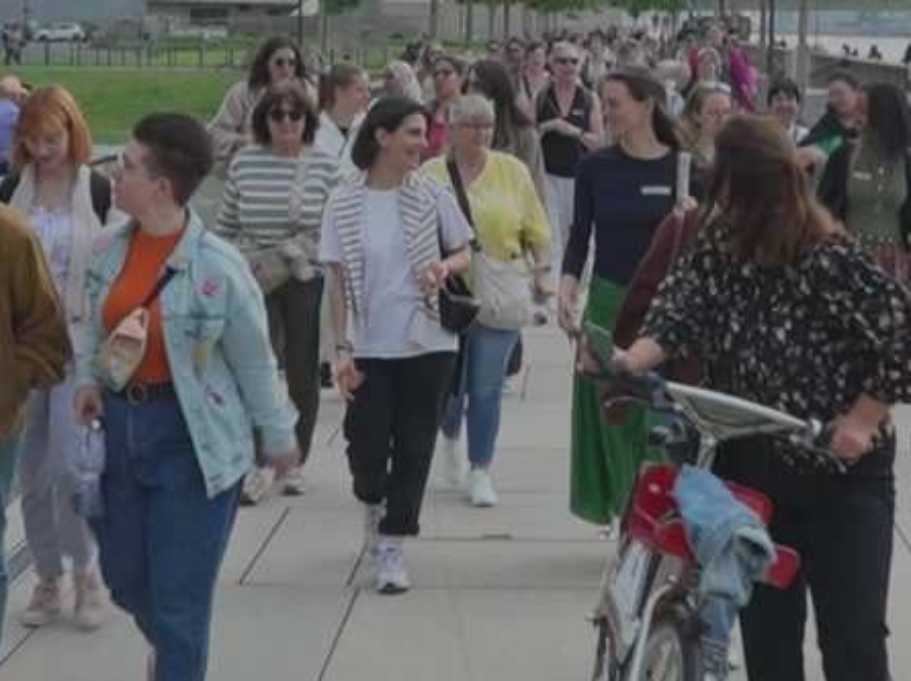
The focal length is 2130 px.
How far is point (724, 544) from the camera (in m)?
4.32
